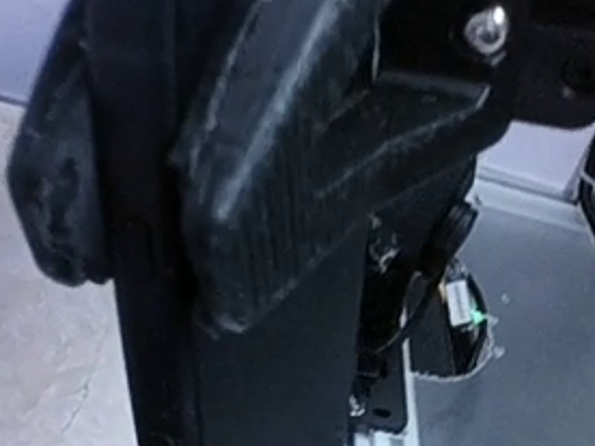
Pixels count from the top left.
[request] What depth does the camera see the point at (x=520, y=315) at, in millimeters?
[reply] ~552 mm.
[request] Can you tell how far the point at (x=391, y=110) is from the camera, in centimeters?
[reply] ~9.3 cm.
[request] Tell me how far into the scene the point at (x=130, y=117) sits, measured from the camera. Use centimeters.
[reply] ~6.0 cm.
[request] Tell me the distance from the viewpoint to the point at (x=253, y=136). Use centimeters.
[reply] ~5.9 cm.
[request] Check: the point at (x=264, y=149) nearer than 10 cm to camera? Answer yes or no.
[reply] Yes.
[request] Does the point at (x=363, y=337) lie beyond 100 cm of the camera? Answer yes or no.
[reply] No.
